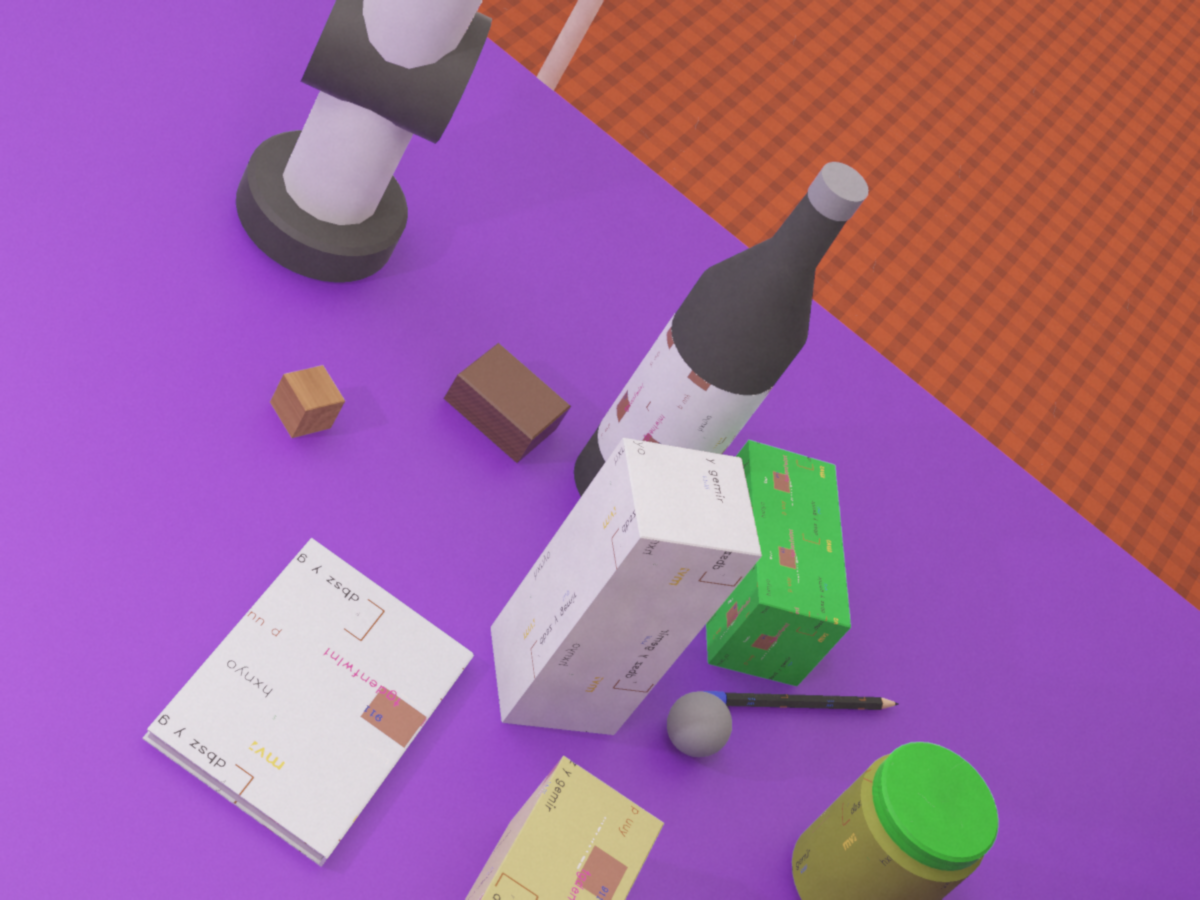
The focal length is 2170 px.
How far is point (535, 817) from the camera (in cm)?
115.8
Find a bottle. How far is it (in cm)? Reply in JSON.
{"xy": [729, 335], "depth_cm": 128.8}
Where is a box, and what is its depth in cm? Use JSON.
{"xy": [789, 574], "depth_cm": 135.6}
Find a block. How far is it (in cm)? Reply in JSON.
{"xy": [507, 402], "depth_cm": 140.8}
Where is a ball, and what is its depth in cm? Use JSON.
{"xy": [699, 724], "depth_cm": 130.2}
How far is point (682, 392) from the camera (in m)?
1.328
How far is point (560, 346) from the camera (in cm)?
150.2
